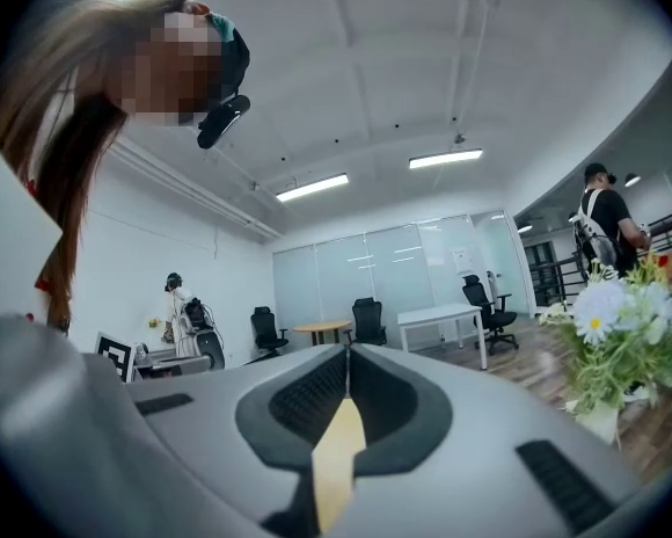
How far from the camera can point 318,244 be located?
11.839 ft

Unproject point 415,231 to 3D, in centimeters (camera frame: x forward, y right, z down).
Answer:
(306.1, 150.3, -70.6)

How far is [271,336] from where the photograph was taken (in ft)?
10.876

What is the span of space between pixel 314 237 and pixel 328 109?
2.366m

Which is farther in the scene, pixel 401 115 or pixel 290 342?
pixel 290 342

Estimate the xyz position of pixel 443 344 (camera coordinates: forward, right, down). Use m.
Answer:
(2.585, 1.815, 1.335)

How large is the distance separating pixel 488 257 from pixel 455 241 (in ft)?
2.483

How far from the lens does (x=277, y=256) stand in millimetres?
3855

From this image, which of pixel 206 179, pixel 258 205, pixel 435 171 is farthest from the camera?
pixel 258 205

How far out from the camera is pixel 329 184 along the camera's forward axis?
2.423 metres

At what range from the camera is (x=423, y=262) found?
294.1 cm

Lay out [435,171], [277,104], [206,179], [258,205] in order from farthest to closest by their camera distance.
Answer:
[258,205] > [435,171] > [206,179] > [277,104]

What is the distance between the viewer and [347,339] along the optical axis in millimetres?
3095

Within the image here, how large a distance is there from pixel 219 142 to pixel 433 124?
139.68 inches

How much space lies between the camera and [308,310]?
11.367ft

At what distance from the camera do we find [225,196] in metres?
2.828

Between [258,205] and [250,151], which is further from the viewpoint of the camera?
[258,205]

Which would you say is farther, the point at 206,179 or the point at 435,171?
the point at 435,171

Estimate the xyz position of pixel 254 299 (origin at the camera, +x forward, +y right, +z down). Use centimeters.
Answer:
(340.3, -166.4, 63.6)

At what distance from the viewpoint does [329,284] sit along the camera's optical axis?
340.7 centimetres

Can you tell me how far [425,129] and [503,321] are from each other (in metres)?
3.148

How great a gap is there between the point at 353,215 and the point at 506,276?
3322 millimetres

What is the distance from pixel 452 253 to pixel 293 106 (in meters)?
3.515
